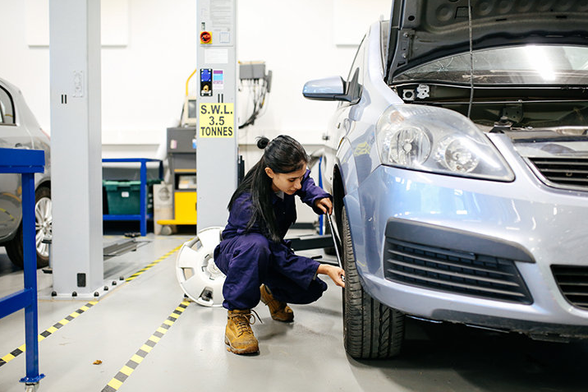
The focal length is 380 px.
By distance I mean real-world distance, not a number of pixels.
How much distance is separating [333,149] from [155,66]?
4.18m

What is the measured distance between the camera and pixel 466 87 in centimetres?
143

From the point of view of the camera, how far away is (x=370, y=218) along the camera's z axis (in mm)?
1155

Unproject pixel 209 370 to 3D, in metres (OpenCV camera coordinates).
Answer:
(-0.32, 0.65, 1.42)

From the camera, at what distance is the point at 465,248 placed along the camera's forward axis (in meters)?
0.95

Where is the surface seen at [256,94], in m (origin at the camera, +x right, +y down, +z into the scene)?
(-0.51, -1.37, 5.15)

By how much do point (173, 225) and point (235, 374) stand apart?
365cm

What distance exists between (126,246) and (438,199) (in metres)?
2.90

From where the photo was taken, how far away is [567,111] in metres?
1.54

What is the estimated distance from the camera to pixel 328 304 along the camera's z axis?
2.19 meters

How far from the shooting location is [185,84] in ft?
17.4

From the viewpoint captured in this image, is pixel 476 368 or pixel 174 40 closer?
pixel 476 368

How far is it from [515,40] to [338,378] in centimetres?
151

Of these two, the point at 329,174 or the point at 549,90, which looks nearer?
the point at 549,90

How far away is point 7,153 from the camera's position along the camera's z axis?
3.57 feet

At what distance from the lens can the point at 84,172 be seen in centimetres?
222

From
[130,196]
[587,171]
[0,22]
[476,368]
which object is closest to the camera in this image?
[587,171]

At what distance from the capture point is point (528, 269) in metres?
0.92

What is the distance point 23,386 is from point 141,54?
492 cm

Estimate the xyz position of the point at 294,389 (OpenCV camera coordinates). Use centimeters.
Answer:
(0, 65, 128)

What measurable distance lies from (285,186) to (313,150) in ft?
11.7

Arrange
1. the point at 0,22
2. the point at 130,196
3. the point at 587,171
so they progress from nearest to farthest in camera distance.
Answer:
the point at 587,171 → the point at 130,196 → the point at 0,22
